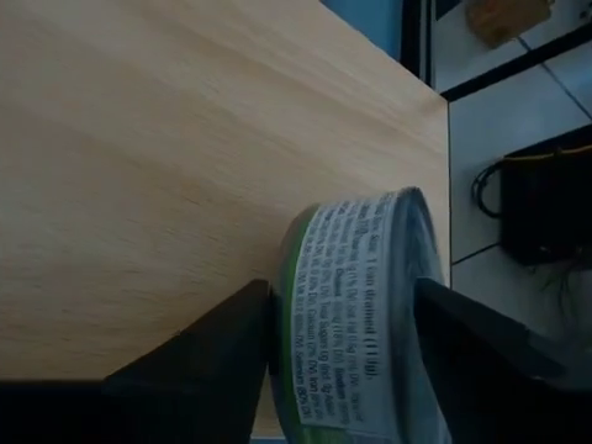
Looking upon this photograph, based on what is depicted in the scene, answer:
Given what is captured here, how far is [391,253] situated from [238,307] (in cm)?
3.6

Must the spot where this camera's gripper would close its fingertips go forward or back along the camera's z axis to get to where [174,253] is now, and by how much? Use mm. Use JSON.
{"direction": "forward", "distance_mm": 20}

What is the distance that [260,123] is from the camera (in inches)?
6.39

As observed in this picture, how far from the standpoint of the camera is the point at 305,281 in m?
0.097

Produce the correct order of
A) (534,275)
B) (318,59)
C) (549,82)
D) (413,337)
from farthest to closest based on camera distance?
(549,82), (534,275), (318,59), (413,337)

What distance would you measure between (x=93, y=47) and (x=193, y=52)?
0.035m

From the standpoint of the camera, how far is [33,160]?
0.366ft

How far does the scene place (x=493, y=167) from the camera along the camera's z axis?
2059 mm

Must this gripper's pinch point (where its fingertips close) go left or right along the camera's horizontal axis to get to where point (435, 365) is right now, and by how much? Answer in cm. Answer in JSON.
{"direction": "right", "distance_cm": 1.9}

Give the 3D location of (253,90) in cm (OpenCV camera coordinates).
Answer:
(-1.7, -5.3, 16.4)

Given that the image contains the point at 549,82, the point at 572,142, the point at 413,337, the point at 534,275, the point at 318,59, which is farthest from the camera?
the point at 549,82

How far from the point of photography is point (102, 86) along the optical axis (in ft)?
0.419

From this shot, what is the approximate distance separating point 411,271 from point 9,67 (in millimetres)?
123

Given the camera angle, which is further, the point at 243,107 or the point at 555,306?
the point at 555,306

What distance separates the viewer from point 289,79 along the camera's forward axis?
0.178 m

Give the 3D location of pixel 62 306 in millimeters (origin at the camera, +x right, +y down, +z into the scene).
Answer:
(-62, 23, 107)

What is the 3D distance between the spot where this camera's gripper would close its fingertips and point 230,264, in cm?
4.7

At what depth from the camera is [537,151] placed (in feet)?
6.474

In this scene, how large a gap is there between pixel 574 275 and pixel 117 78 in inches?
110.65

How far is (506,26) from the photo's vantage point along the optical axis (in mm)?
2320

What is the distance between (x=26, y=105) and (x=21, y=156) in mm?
15

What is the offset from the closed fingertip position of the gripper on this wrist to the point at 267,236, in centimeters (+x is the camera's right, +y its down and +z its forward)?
(-2.3, -1.4, 4.3)

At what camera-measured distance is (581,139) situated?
1.803 m

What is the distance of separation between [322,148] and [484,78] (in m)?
0.131

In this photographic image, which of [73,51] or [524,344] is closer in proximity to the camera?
[524,344]

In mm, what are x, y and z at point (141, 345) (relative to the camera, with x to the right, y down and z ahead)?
(-45, 36, 117)

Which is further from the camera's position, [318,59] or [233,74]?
[318,59]
